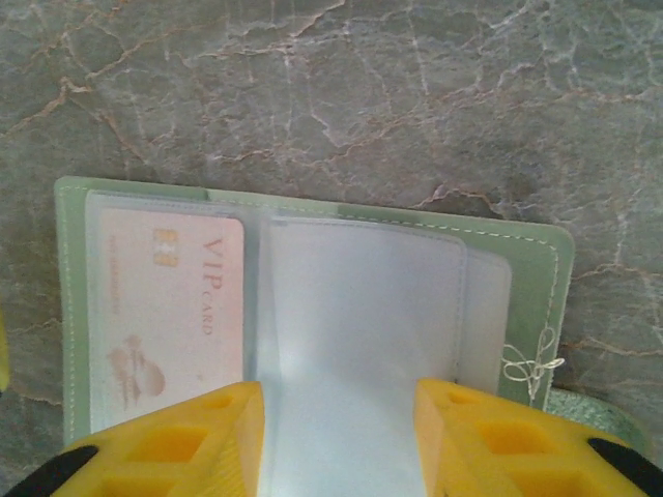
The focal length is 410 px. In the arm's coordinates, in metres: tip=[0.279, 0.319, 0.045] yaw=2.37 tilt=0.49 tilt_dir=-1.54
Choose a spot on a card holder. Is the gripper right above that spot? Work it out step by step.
Card holder: pixel (539, 269)
Where the gripper would land: (364, 362)
Offset right in the picture ~ 0.044 m
Offset up in the picture ~ 0.028 m
Picture right, in the arm's axes = (cos(yaw), sin(yaw)) = (cos(2.37), sin(2.37)) = (-0.717, 0.697)
Picture up, in the arm's axes = (-sin(yaw), cos(yaw)) = (-0.697, -0.717)
Move = offset right * picture right + offset up * picture up = 0.044 * (-0.717, 0.697) + 0.028 * (-0.697, -0.717) = (-0.051, 0.011) m
New position = tip + move = (0.279, 0.319) + (-0.051, 0.011) = (0.228, 0.330) m
Distance to move = sqrt((-0.051)**2 + 0.011**2) = 0.052 m
Lined up (within 0.02 m)? 0.052 >= 0.02, so no
